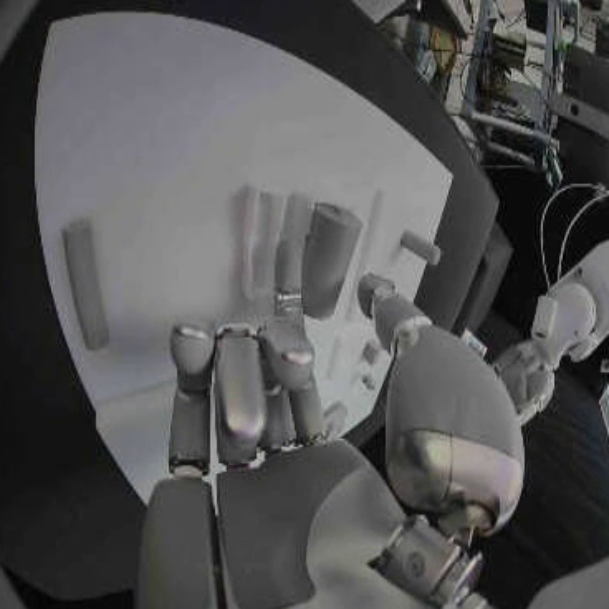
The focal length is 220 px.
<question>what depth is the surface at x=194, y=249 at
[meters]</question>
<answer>Close to 0.119 meters.</answer>
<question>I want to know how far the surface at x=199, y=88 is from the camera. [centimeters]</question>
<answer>8.6 centimeters, roughly.</answer>
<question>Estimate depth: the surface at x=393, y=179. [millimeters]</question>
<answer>Approximately 186 millimeters.</answer>
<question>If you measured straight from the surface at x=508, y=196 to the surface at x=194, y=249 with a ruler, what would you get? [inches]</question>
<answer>Roughly 132.5 inches.</answer>
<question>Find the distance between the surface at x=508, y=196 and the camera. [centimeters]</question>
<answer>Roughly 193.5 centimeters from the viewpoint.</answer>
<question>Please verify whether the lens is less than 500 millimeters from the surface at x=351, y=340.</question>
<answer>yep</answer>
